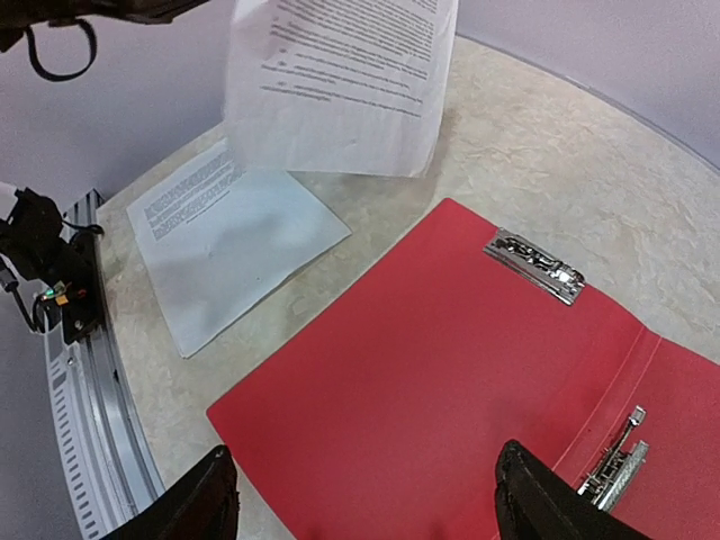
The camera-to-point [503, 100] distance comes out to 472mm.
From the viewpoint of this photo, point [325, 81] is 215mm away.
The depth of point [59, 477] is 285mm.
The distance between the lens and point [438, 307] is 323mm.
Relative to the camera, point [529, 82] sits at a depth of 491mm.
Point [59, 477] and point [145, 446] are 141mm apart.
